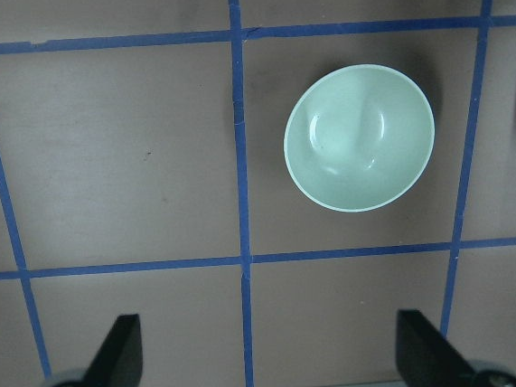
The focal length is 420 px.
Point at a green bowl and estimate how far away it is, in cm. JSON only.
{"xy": [358, 142], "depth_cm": 42.2}
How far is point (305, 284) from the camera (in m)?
0.482
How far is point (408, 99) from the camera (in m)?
0.376
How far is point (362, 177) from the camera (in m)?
0.418
